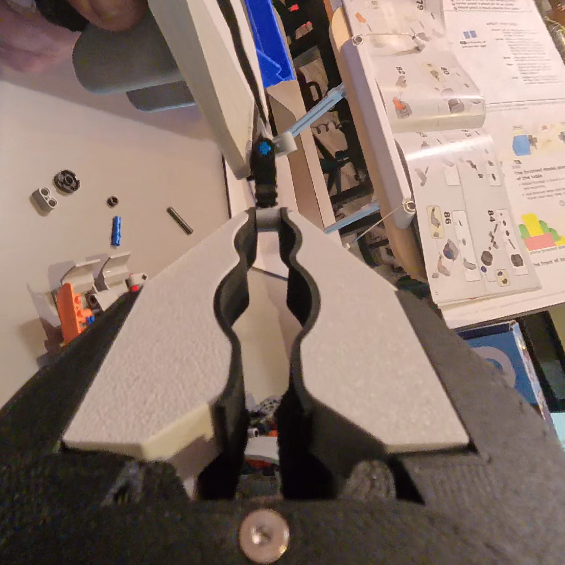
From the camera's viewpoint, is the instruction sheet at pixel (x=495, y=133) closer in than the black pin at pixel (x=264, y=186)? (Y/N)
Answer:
N
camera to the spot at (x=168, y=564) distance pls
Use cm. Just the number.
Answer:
4.9
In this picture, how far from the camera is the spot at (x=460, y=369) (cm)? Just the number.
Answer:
7.9
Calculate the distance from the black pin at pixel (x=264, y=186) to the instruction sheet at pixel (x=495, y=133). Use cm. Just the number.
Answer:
42.1
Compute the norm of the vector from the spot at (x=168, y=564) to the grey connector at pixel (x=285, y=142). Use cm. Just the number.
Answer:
13.2
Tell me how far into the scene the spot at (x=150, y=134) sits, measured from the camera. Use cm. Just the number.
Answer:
36.7
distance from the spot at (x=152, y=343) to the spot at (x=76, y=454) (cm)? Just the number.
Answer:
2.3
